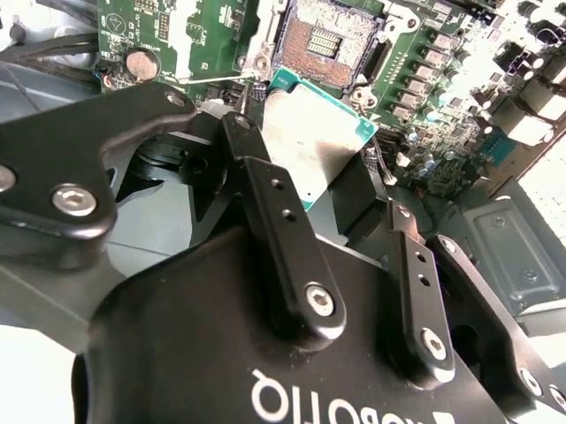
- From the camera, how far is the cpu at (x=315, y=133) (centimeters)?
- 14.1 cm
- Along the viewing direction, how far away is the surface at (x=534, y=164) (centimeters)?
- 24.4 cm
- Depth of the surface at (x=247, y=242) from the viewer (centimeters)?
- 8.2 cm
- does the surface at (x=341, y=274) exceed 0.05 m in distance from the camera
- Yes
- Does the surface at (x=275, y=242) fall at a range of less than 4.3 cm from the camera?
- No
